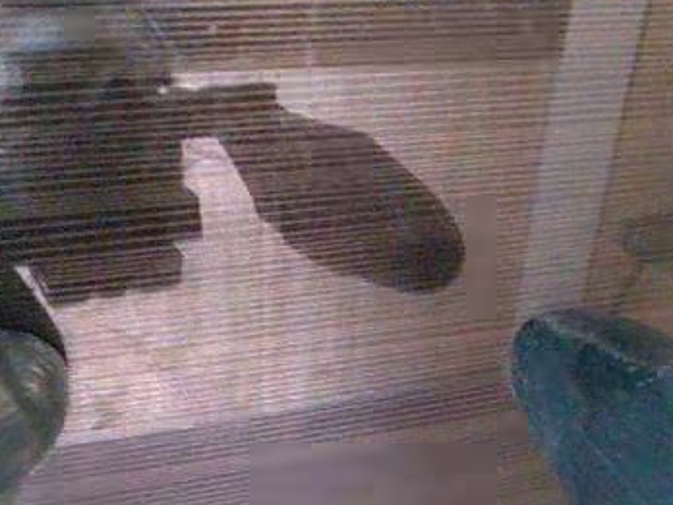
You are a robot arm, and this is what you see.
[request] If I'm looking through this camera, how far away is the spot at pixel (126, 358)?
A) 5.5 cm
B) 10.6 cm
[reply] B
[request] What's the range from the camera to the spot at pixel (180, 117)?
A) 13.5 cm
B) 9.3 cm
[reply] B
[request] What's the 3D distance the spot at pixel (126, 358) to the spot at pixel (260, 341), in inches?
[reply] 0.8 in.
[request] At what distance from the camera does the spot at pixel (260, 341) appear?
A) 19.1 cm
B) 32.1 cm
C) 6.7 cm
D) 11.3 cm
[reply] D
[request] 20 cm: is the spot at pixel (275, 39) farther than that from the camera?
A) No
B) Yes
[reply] A
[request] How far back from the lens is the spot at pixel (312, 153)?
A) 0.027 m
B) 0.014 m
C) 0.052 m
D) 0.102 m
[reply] D
